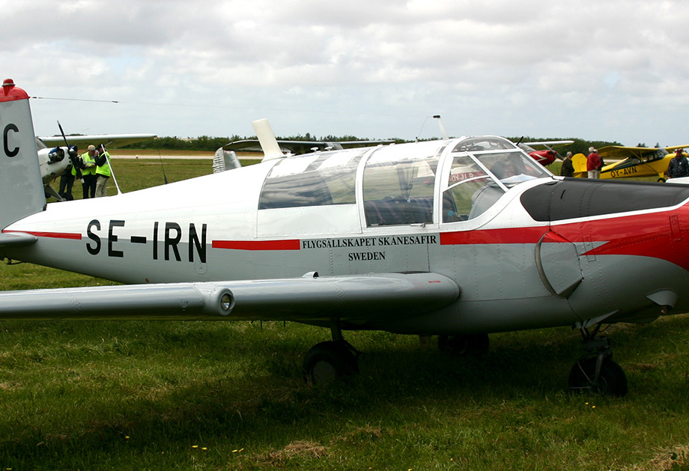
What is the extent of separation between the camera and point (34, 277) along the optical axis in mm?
12460

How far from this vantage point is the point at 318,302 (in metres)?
6.09

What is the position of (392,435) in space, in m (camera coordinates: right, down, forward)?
(0.34, 1.42, 5.56)

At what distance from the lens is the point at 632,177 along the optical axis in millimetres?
44204

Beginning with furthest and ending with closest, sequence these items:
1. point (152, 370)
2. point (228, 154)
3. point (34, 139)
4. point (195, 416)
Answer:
1. point (228, 154)
2. point (34, 139)
3. point (152, 370)
4. point (195, 416)

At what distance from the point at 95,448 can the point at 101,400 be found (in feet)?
3.73

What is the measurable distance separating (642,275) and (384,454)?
245cm

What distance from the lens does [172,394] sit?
21.8 ft

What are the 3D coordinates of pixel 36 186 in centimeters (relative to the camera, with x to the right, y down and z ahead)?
(-349, -55, 859)

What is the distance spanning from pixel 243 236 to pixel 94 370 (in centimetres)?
191

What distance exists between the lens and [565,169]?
2421 cm

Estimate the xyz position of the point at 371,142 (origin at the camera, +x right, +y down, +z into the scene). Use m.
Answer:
(0.40, -1.40, 11.95)

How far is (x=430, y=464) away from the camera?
5020 millimetres

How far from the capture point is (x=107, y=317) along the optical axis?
522 centimetres

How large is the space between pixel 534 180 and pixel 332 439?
2927 mm

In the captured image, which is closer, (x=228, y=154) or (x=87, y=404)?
(x=87, y=404)

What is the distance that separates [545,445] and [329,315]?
6.55 feet

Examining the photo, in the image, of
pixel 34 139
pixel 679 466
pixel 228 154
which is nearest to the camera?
pixel 679 466

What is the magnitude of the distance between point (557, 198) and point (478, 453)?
233 centimetres

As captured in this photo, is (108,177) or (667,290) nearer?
(667,290)

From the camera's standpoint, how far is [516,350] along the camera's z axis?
27.0ft

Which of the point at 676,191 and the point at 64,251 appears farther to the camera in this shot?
the point at 64,251

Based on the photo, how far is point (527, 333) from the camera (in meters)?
9.24
